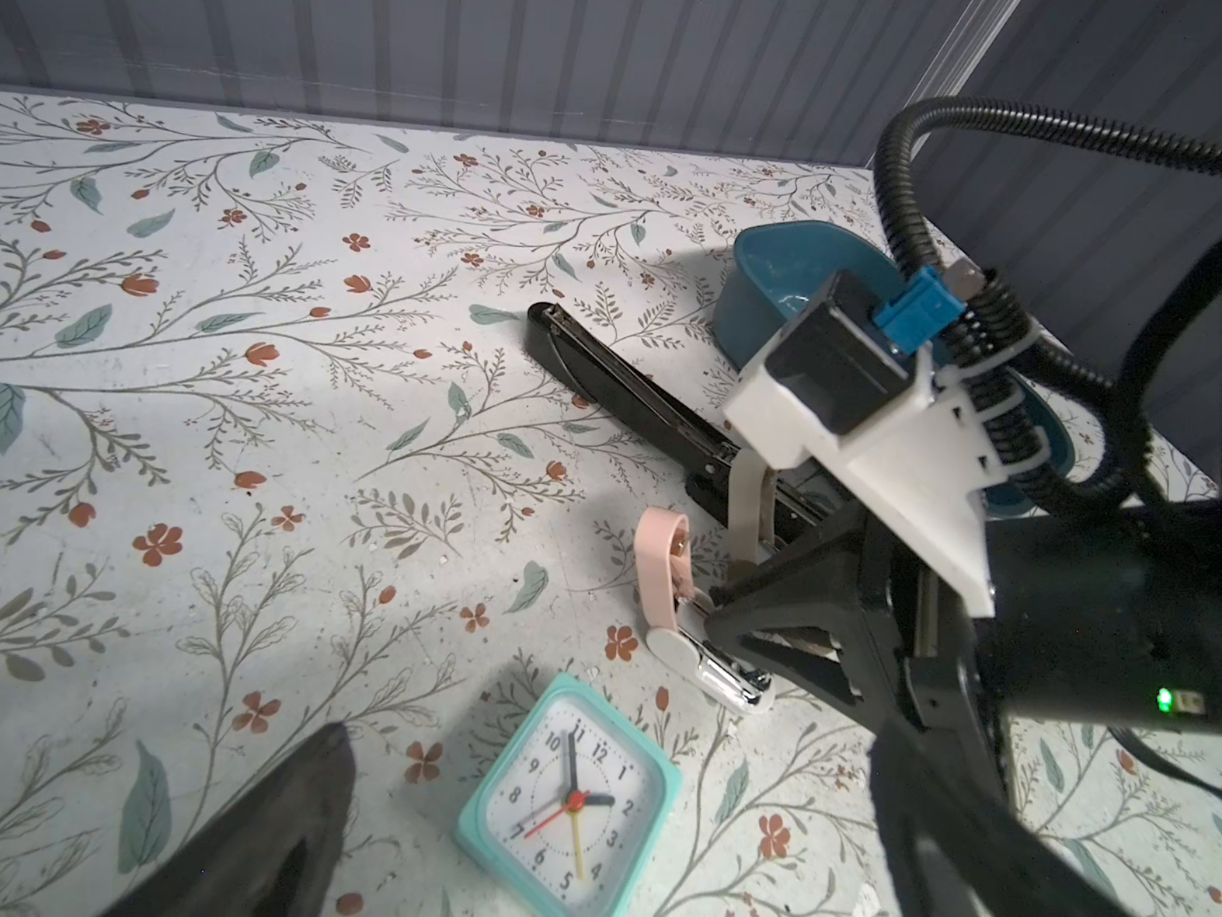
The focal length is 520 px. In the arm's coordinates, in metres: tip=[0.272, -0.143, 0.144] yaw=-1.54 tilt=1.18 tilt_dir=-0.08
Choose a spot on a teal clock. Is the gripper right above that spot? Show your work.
Teal clock: at (565, 811)
Where the gripper would land: (518, 833)
Error right in the picture ≈ 0.016 m
Error up in the picture ≈ 0.006 m
Picture right, in the arm's axes = (cos(yaw), sin(yaw)) = (cos(-1.54), sin(-1.54)) = (0.031, -1.000)
Picture up, in the arm's axes = (-sin(yaw), cos(yaw)) = (1.000, 0.031)
Move = error right × picture right + error up × picture up = 0.016 × (0.031, -1.000) + 0.006 × (1.000, 0.031) = (0.006, -0.016) m
Target = tip + move = (0.272, -0.143) + (0.006, -0.016) = (0.278, -0.159) m
Length of the move = √(0.006² + (-0.016)²) = 0.017 m
Lined up (within 0.02 m)? 0.017 < 0.02, so yes
